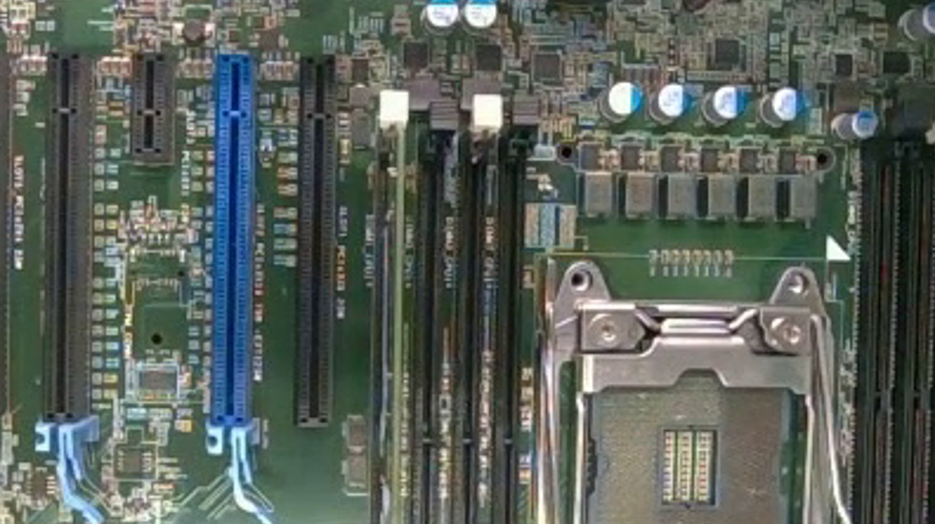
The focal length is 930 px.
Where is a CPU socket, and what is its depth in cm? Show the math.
Pixel: (688, 487)
Edges: (537, 461), (839, 461)
Size in pixels = 839 - 537 = 302 px
Physical size ≈ 7.8 cm
Distance from the camera = focal length · physical size / size in pixels = 930 · 7.8 / 302 = 24.0 cm
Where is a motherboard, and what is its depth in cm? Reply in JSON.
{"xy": [551, 246], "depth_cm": 23.8}
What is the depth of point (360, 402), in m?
0.24
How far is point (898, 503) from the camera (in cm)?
23.8
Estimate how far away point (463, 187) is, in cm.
23.5
